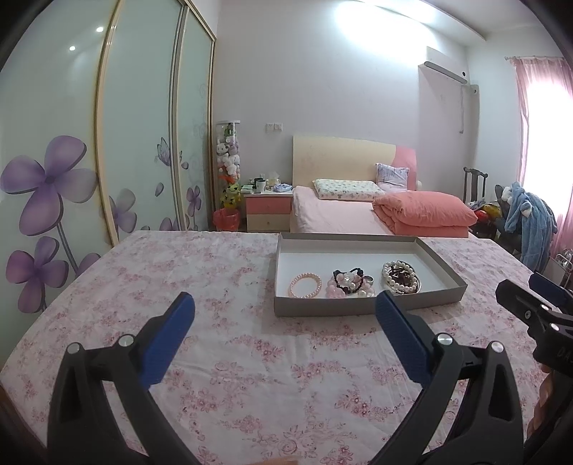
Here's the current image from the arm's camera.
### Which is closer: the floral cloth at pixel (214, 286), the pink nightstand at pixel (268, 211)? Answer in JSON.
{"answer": "floral cloth"}

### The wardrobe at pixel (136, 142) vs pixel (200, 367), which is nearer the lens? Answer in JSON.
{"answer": "pixel (200, 367)"}

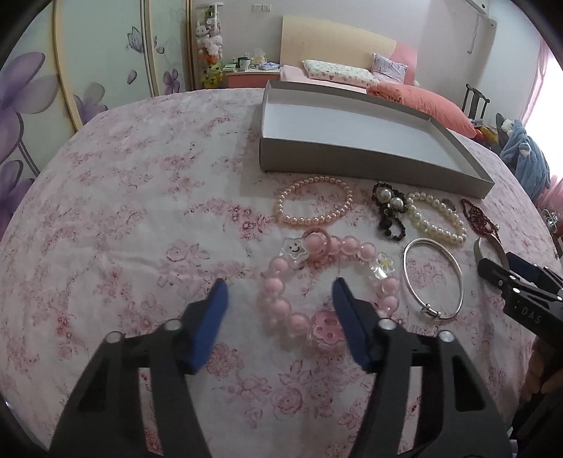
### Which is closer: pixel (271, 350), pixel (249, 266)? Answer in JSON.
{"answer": "pixel (271, 350)"}

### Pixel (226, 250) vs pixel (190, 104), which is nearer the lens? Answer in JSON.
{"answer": "pixel (226, 250)"}

